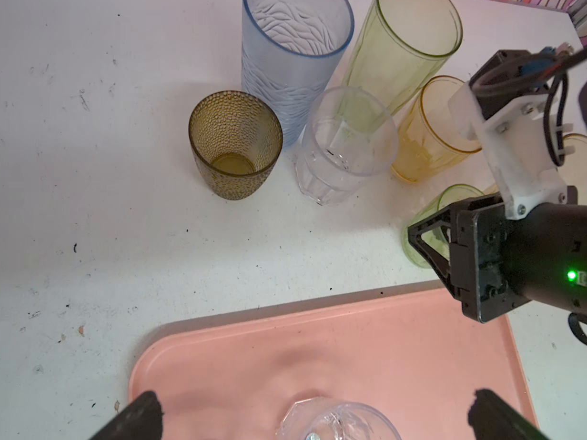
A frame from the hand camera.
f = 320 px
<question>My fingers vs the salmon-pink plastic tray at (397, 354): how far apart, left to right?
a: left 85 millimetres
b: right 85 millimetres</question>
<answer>b</answer>
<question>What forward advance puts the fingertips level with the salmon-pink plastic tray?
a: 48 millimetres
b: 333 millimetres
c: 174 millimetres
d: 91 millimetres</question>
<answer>c</answer>
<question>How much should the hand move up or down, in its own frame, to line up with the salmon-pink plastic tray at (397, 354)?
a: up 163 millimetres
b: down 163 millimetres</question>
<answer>b</answer>
